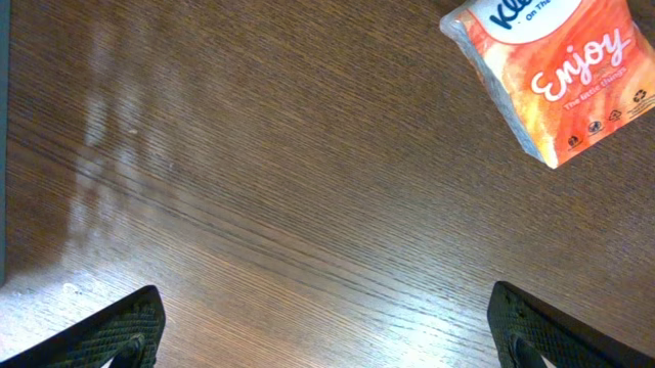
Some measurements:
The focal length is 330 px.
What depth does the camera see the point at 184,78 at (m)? That's 0.171 m.
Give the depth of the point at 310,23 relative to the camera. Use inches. 6.0 in from the camera.
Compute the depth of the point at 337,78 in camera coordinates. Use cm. Depth: 16.1 cm.
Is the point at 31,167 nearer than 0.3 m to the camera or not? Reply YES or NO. YES
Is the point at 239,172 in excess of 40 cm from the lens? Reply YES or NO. NO
